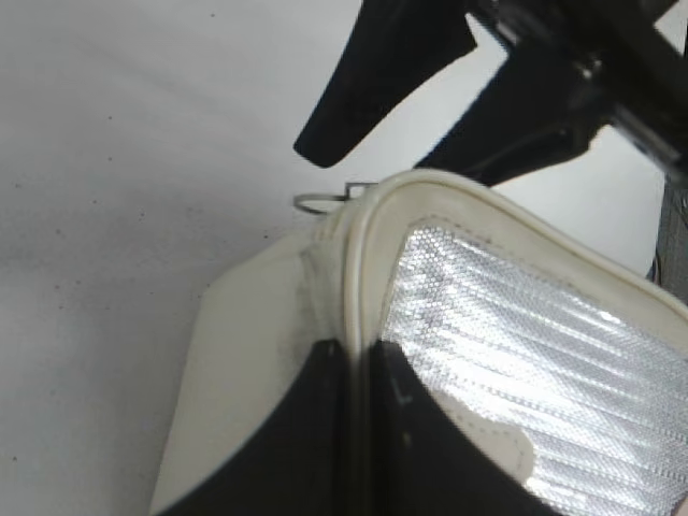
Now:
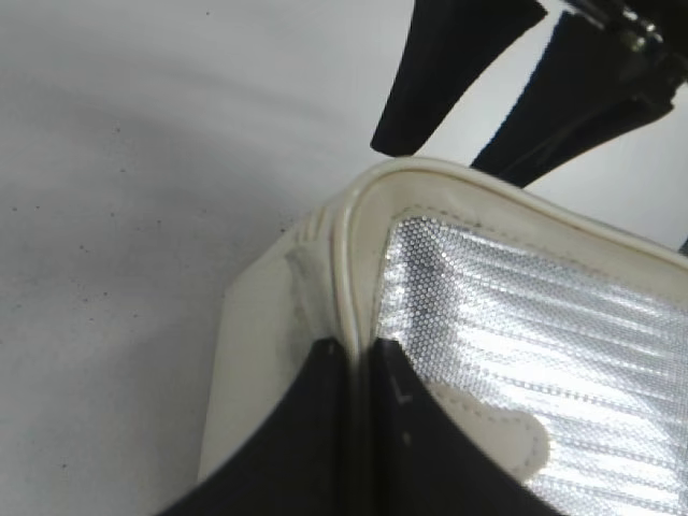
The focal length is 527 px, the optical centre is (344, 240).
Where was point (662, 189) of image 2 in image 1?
[617, 235]
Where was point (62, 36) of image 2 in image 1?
[62, 16]
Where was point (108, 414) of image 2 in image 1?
[67, 408]
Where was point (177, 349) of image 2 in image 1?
[148, 347]
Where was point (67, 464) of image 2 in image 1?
[17, 458]
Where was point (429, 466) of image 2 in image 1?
on the gripper
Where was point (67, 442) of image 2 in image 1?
[20, 434]
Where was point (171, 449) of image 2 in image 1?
[130, 450]
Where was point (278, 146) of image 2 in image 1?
[269, 153]
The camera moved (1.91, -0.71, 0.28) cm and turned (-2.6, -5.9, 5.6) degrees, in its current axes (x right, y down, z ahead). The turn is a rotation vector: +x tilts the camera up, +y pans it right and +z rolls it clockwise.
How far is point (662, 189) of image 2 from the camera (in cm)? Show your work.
In image 1: (617, 235)
Lens distortion: small
Corrected for the turn = (617, 235) rotated by (2.6, 5.9, -5.6) degrees = (688, 179)
Parallax in x = 688 - 662 = 26 px
Pixels from centre = 688 - 344 = 344 px
Depth = (focal length * move right - pixels from centre * move ahead) / parallax = (527 * 1.91 - 344 * 0.28) / 26 = (1006.57 - 96.32) / 26 = 910.25 / 26 = 35.0 cm
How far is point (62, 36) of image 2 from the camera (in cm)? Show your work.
In image 1: (62, 16)
Lens distortion: small
Corrected for the turn = (62, 16) rotated by (2.6, 5.9, -5.6) degrees = (103, 25)
Parallax in x = 103 - 62 = 41 px
Pixels from centre = 103 - 344 = -241 px
Depth = (focal length * move right - pixels from centre * move ahead) / parallax = (527 * 1.91 - (-241) * 0.28) / 41 = (1006.57 - (-67.48)) / 41 = 1074.05 / 41 = 26.2 cm
